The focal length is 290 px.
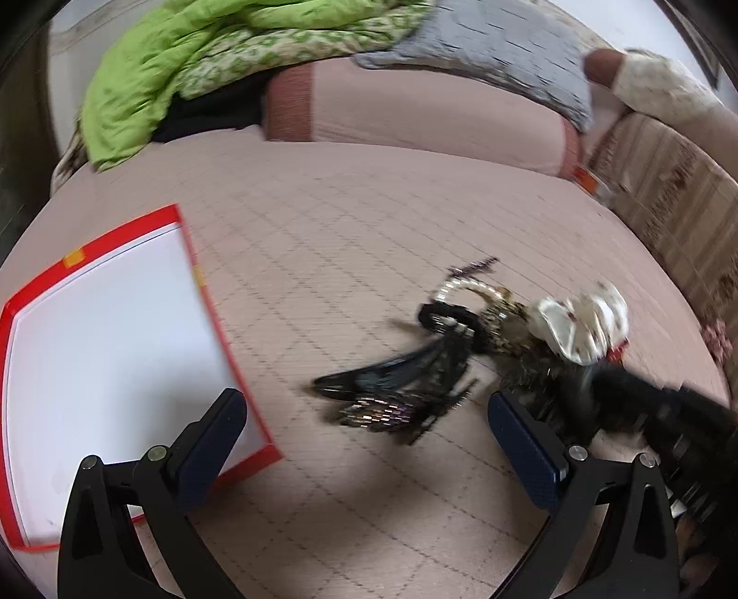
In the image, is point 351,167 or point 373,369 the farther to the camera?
point 351,167

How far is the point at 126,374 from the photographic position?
5.38 inches

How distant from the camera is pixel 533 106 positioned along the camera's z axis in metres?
0.500

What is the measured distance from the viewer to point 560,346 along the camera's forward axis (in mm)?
140

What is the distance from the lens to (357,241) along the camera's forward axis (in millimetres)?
269

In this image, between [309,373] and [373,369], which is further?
[309,373]

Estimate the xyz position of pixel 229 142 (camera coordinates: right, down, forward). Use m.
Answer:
(-0.256, -0.293, 0.427)

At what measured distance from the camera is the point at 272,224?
274 mm

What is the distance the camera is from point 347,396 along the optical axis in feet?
0.503

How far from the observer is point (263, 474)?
0.406 ft

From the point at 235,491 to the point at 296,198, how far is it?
296 mm

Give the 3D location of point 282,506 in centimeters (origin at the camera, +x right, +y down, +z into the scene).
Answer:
(-4.4, 10.6, 11.4)

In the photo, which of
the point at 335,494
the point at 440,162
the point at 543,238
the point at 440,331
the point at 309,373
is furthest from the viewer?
the point at 440,162

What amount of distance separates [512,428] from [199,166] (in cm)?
48.6

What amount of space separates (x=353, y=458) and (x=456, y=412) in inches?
2.81

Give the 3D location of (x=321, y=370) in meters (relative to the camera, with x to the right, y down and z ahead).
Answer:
(-0.030, 0.045, 0.177)

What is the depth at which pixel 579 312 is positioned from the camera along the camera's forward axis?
142mm

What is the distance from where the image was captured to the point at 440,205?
34.4 centimetres

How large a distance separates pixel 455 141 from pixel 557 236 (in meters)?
0.315

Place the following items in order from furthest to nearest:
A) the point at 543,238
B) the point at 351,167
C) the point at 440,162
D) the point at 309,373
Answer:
the point at 440,162
the point at 351,167
the point at 543,238
the point at 309,373

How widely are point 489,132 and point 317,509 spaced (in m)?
0.689

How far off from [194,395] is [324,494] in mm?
94

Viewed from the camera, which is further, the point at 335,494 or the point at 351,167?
the point at 351,167
